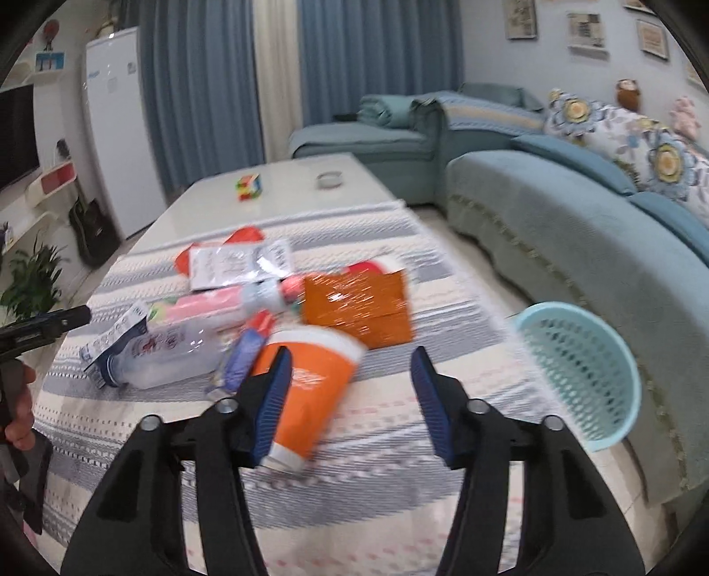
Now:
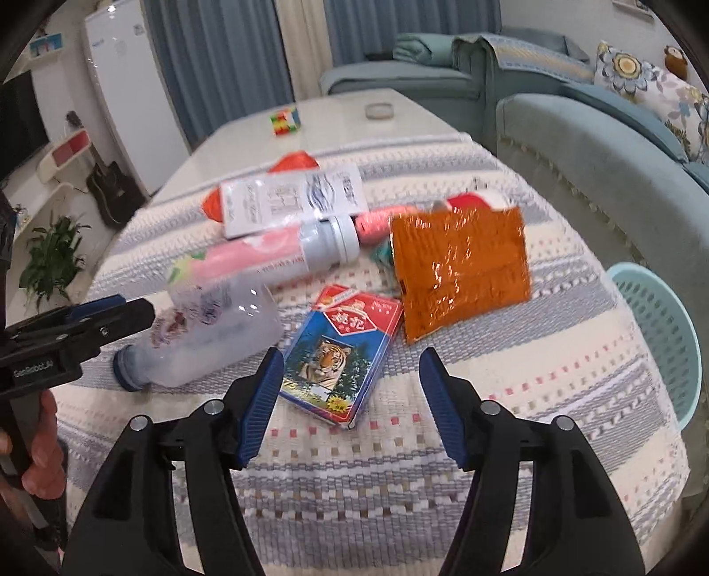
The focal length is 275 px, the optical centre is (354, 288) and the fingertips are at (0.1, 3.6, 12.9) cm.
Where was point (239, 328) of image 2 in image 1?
[192, 354]
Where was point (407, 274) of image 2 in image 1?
[311, 322]
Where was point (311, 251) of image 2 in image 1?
[247, 305]
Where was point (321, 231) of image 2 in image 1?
[256, 290]
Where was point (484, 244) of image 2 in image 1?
[371, 299]
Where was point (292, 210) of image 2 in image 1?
[239, 272]
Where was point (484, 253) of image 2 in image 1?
[370, 306]
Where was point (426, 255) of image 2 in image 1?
[326, 307]
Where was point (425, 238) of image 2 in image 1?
[326, 295]
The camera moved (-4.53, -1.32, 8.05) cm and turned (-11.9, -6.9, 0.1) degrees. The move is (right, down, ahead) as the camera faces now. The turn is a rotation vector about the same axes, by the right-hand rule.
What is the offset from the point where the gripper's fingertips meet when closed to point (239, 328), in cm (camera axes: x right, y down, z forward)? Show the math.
Same point in image 1: (192, 354)
Lens distortion: too large to triangulate
Estimated depth ≈ 16.9 cm
Right of the camera ≈ -7.5 cm
Down from the camera ≈ 2.7 cm
From the fingertips = (right, down, depth) − fingertips = (-7.5, 2.7, 16.9) − (0.1, 3.6, 12.9) = (-7.6, -0.9, 4.0) cm
Is that point where the fingertips would close? no
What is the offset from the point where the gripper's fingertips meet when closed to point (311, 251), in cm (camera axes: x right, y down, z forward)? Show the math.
Same point in image 1: (247, 305)
Lens distortion: too large to triangulate
Estimated depth ≈ 20.7 cm
Right of the camera = (x − centre x) × depth ÷ focal length = (311 − 354) × 20.7 ÷ 275 = -3.2 cm
Down from the camera = (y − centre y) × depth ÷ focal length = (251 − 288) × 20.7 ÷ 275 = -2.8 cm
From the fingertips = (right, down, depth) − fingertips = (-3.2, -2.8, 20.7) − (0.1, 3.6, 12.9) = (-3.3, -6.4, 7.8) cm
Is that point where the fingertips would close? no
